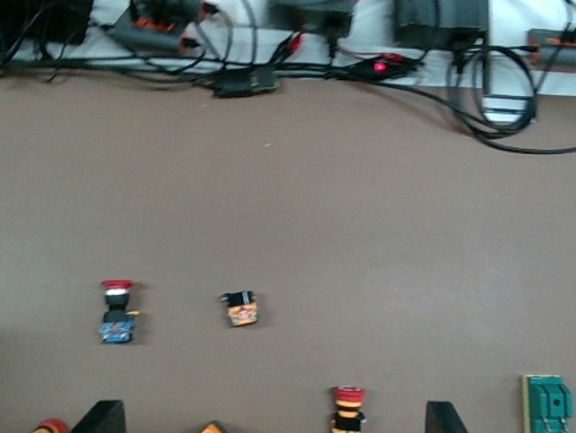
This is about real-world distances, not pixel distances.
the spot at pixel (x=395, y=24) to the spot at pixel (x=318, y=203) straight line: 27.6 centimetres
distance from camera to the spot at pixel (x=395, y=24): 72.2 centimetres
Euclidean the spot at pixel (x=345, y=119)–the spot at pixel (x=572, y=16): 38.8 centimetres
